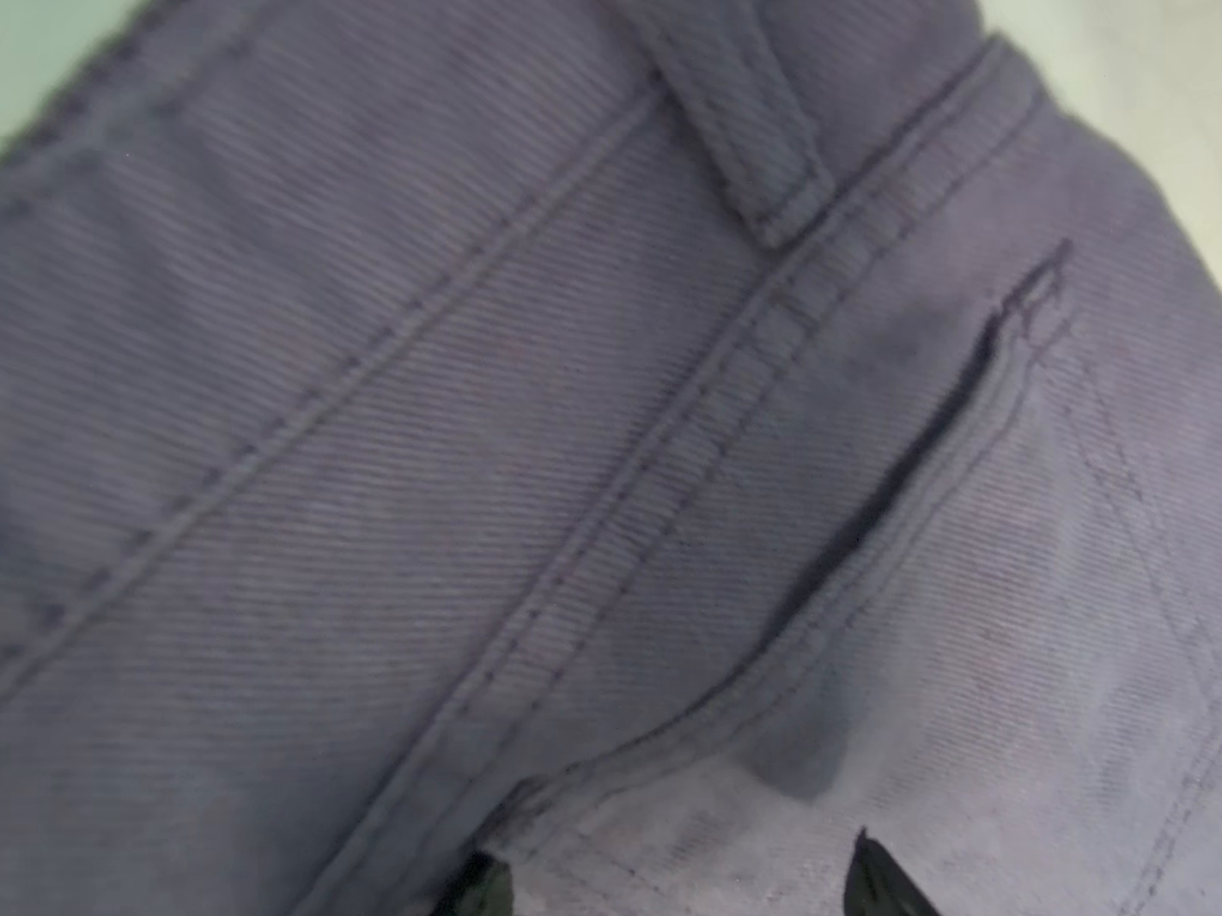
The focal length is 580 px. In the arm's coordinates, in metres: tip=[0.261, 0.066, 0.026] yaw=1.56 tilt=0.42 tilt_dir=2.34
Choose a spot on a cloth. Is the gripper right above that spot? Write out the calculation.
Cloth: pixel (453, 492)
Where the gripper would land: (676, 815)
Offset right in the image ≈ -0.032 m
Offset up in the image ≈ 0.055 m
Image right, in the arm's axes = (cos(yaw), sin(yaw)) = (cos(1.56), sin(1.56)) = (0.011, 1.000)
Image up, in the arm's axes = (-sin(yaw), cos(yaw)) = (-1.000, 0.011)
Move = offset right · image right + offset up · image up = -0.032 · (0.011, 1.000) + 0.055 · (-1.000, 0.011) = (-0.055, -0.031) m
New position = tip + move = (0.261, 0.066) + (-0.055, -0.031) = (0.206, 0.035) m
Distance to move = √((-0.055)² + (-0.031)²) = 0.063 m
Lined up (within 0.02 m)? 0.063 ≥ 0.02, so no
